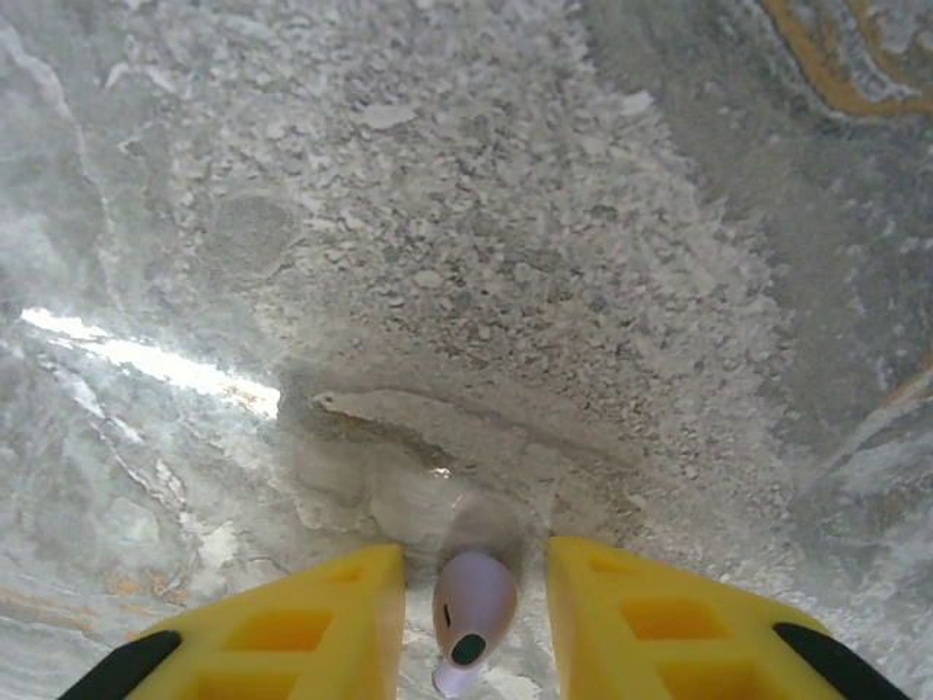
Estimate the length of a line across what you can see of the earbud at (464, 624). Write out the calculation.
True size: about 1.1 cm
Endpoints: (435, 624), (509, 624)
Size in pixels = 509 - 435 = 74 px
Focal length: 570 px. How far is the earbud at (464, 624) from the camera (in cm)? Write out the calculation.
Distance from the camera = focal length * true size / size in pixels = 570 * 1.1 / 74 = 8.5 cm
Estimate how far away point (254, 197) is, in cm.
7.1
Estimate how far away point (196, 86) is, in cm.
6.6
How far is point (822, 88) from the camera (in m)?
0.067
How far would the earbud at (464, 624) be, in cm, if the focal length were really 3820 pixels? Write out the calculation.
Distance from the camera = focal length * true size / size in pixels = 3820 * 1.1 / 74 = 56.8 cm
